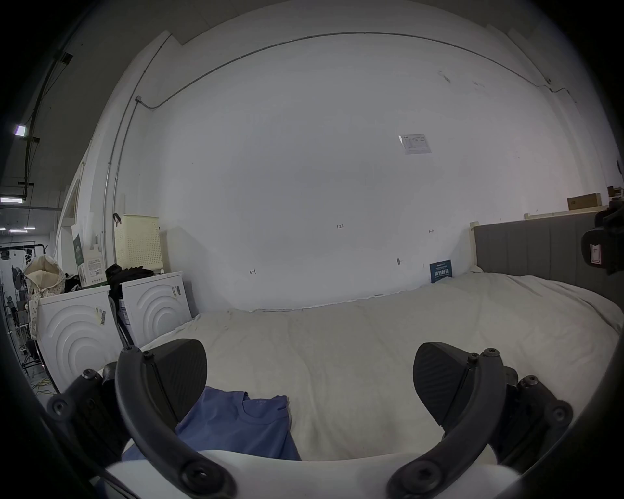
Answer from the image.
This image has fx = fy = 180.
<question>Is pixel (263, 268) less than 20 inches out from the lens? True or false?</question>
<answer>false</answer>
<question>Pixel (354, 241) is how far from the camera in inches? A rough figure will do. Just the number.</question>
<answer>45</answer>
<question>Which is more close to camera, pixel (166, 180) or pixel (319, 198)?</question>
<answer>pixel (319, 198)</answer>
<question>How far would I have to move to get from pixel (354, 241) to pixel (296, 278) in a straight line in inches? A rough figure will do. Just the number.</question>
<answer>18</answer>
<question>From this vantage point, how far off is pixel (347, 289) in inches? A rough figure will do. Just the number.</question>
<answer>46</answer>
